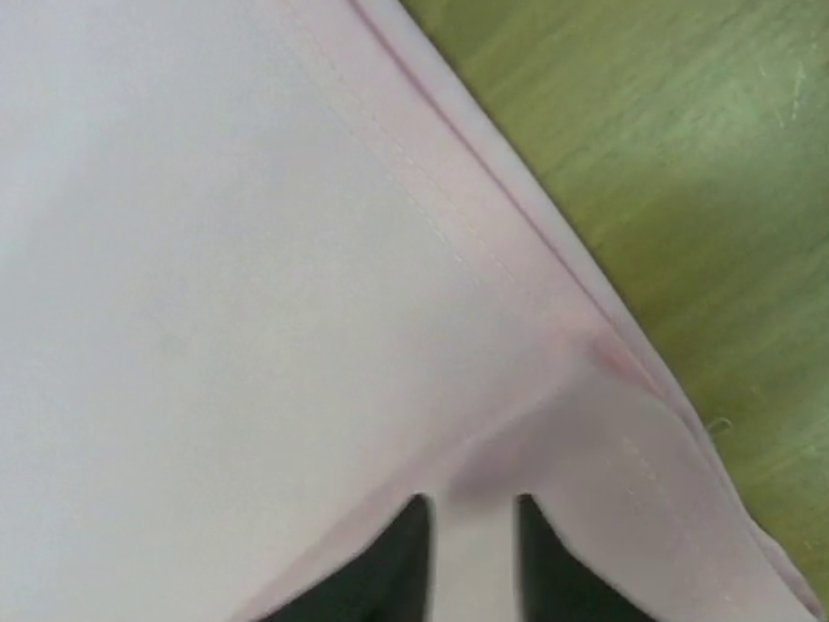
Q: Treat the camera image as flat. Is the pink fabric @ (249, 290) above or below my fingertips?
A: above
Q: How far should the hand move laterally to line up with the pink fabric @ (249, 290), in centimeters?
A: 5.7 left
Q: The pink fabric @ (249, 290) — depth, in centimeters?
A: 18.0
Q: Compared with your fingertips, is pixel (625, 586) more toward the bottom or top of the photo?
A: bottom
